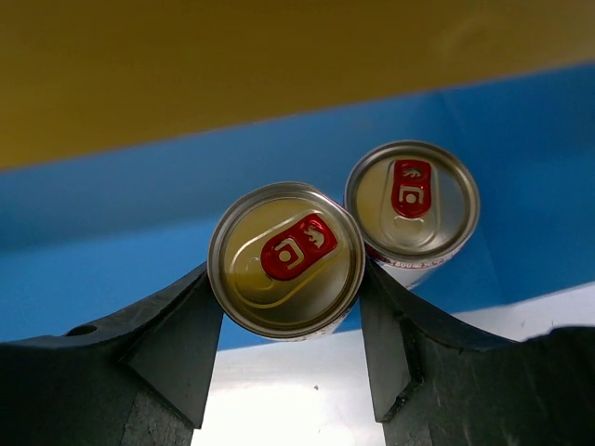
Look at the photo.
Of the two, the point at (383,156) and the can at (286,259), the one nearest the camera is the can at (286,259).
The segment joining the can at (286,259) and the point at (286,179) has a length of 182 mm.
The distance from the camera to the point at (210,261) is 126 mm.
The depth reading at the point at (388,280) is 115 mm.
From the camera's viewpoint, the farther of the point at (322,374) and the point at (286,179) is the point at (286,179).
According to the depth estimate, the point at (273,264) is 123 mm from the camera.
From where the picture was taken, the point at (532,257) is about 258 mm away.
